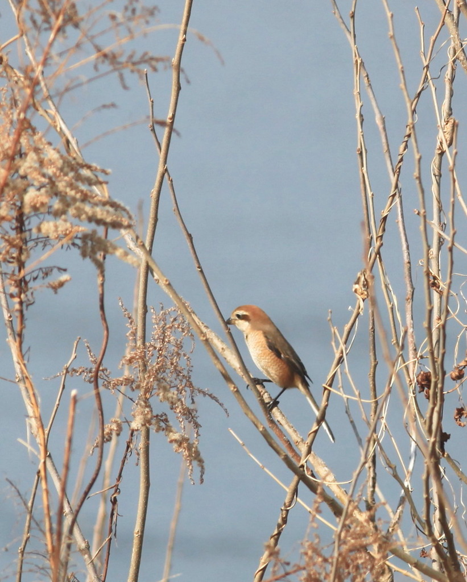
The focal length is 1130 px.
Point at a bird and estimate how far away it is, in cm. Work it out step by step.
Pixel: (274, 354)
Endpoints: (238, 307), (335, 441)
Apparent size = sqrt((335 - 238)^2 + (441 - 307)^2) = 165 px
Real size ≈ 18.5 cm
Depth = focal length * real size / apparent size = 1130 * 18.5 / 165 = 126.7 cm
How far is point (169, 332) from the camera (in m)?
0.784
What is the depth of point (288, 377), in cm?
124.1
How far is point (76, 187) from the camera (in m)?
0.619
